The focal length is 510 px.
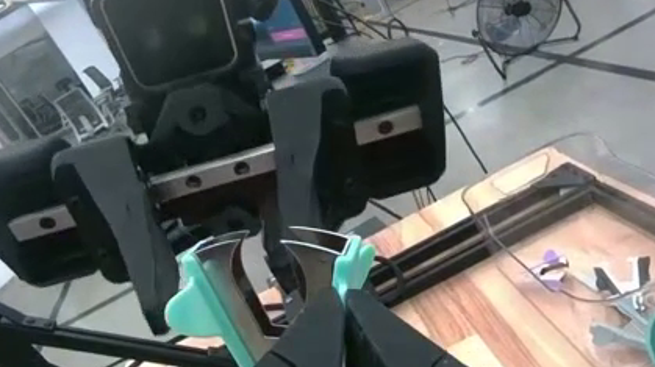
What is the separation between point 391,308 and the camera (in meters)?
0.66

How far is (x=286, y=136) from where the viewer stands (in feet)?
0.58

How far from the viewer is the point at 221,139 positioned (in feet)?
0.67

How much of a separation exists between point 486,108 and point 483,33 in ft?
2.44

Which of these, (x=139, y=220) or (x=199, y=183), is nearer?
(x=139, y=220)

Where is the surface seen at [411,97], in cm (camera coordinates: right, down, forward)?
(3.3, -3.3, 20.5)

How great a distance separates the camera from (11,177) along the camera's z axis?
18.0 centimetres

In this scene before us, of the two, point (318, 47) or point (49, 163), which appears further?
point (318, 47)

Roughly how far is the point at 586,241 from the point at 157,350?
0.54 m

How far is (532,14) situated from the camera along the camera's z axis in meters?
3.62

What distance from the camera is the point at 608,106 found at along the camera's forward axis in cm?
266.5

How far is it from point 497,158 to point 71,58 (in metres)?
4.02

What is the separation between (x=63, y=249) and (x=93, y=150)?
5.7 cm

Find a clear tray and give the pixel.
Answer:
(576,258)

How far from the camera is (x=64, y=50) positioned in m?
4.69

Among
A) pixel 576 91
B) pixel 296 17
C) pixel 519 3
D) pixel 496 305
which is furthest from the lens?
pixel 519 3

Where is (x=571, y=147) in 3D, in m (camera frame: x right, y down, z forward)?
(0.341, -0.049, 0.738)

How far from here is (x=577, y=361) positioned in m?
0.48
